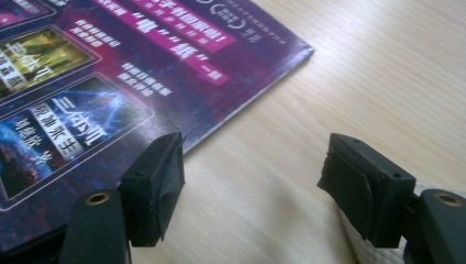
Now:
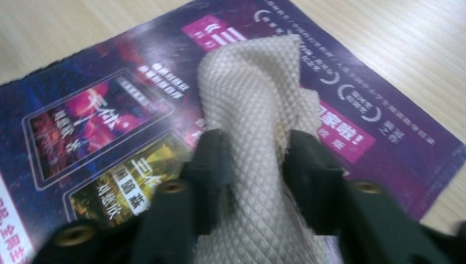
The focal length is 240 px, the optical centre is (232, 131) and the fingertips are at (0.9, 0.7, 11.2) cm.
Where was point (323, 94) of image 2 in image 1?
[197, 9]
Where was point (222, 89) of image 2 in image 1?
out of view
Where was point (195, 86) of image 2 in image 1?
out of view
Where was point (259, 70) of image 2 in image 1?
out of view
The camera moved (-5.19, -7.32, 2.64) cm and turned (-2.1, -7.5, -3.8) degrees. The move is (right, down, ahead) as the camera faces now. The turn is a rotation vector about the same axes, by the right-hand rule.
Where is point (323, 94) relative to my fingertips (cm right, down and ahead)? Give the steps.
Match in image 1: (197, 9)
Lens distortion: small
With the camera's turn undone = (197, 9) rotated by (2.1, 7.5, 3.8) degrees = (237, -2)
Parallax in y = -2 - 94 = -96 px
Pixels from centre = -2 - 131 = -133 px
Depth = (focal length * move down - pixels from centre * move ahead) / parallax = (240 * (-7.32) - (-133) * 2.64) / (-96) = (-1756.8 - (-351.12)) / (-96) = -1405.68 / (-96) = 14.6 cm
Right of the camera = (x - centre x) * depth / focal length = (323 - 232) * 14.6 / 240 = 5.5 cm
Down from the camera = (y - centre y) * depth / focal length = (94 - 131) * 14.6 / 240 = -2.3 cm
From the fingertips = (right, down, depth) - fingertips = (5.5, -2.3, 14.6) - (0.9, 0.7, 11.2) = (4.6, -3.0, 3.4) cm
Between the fingers? no
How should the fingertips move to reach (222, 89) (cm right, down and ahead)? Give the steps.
Match in image 1: out of view, so can't triangulate
Depth by eye: about 11.0 cm
Right of the camera = (x - centre x) * depth / focal length = (222 - 232) * 11.0 / 240 = -0.5 cm
Down from the camera = (y - centre y) * depth / focal length = (89 - 131) * 11.0 / 240 = -1.9 cm
From the fingertips = (right, down, depth) - fingertips = (-0.5, -1.9, 11.0) - (0.9, 0.7, 11.2) = (-1.4, -2.6, -0.2) cm
Between the fingers? no
